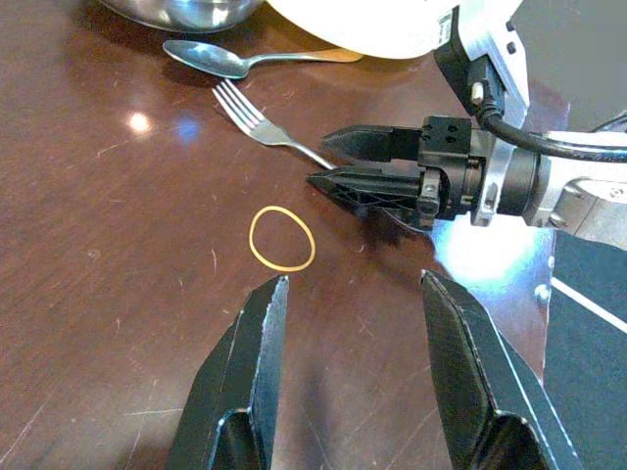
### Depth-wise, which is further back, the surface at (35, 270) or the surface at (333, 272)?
the surface at (333, 272)

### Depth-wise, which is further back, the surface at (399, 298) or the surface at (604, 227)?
the surface at (399, 298)

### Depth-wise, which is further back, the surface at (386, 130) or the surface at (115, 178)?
the surface at (386, 130)

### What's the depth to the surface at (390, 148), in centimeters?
28 centimeters

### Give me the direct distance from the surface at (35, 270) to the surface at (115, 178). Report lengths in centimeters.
6 centimeters

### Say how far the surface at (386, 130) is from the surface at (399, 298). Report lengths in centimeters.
11 centimeters

